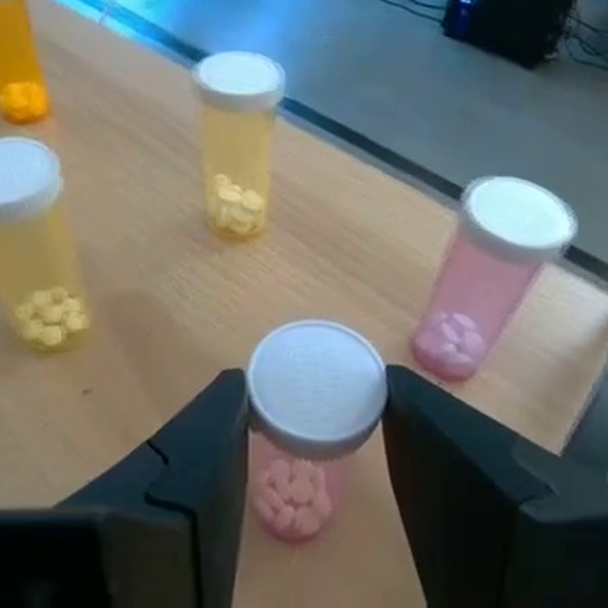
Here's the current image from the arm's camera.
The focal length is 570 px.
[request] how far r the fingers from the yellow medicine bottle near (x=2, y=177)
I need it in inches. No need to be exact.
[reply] 4 inches.
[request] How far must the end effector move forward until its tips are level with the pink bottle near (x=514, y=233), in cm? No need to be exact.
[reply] 3 centimeters.
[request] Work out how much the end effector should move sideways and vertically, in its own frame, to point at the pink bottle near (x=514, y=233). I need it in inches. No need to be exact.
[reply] 2 inches right, then 1 inch up.
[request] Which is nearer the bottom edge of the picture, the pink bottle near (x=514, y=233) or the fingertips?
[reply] The fingertips are nearer the bottom of the picture than the pink bottle near (x=514, y=233).
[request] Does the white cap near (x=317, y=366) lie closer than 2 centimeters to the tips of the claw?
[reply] Yep.
